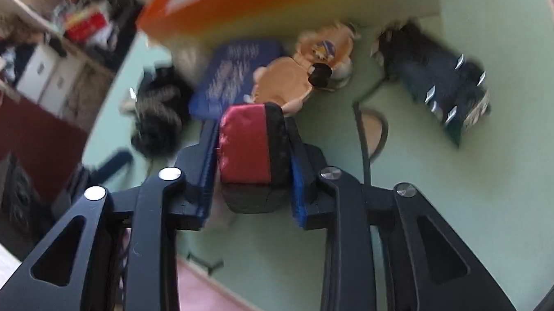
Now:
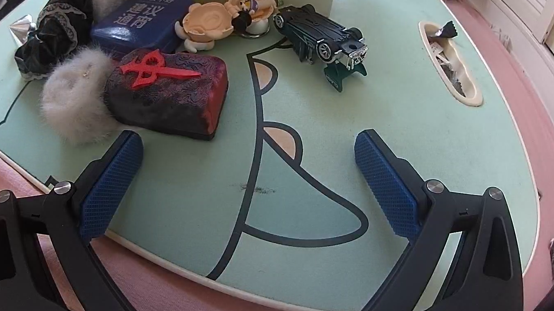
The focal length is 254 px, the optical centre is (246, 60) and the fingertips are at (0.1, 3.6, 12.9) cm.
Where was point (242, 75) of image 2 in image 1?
[347, 141]
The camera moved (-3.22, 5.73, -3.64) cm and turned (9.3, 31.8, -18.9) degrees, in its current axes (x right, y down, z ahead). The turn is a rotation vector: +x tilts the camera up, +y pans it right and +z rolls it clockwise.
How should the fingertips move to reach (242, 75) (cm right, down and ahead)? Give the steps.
In image 1: (347, 141)
Lens distortion: significant, but it mostly cancels in the depth
Corrected for the turn = (347, 141) rotated by (-9.3, -31.8, 18.9) degrees = (165, 193)
Disparity in y = 193 - 75 = 118 px
Pixels from centre = 193 - 60 = 133 px
Depth = (focal length * move down - pixels from centre * move ahead) / disparity = (254 * 5.73 - 133 * (-3.64)) / 118 = (1455.42 - (-484.12)) / 118 = 1939.54 / 118 = 16.4 cm
Right of the camera = (x - centre x) * depth / focal length = (242 - 246) * 16.4 / 254 = -0.3 cm
Down from the camera = (y - centre y) * depth / focal length = (75 - 60) * 16.4 / 254 = 1.0 cm
Offset = (right, down, depth) - fingertips = (-0.3, 1.0, 16.4) - (0.1, 3.6, 12.9) = (-0.4, -2.6, 3.5) cm
Between the fingers? no
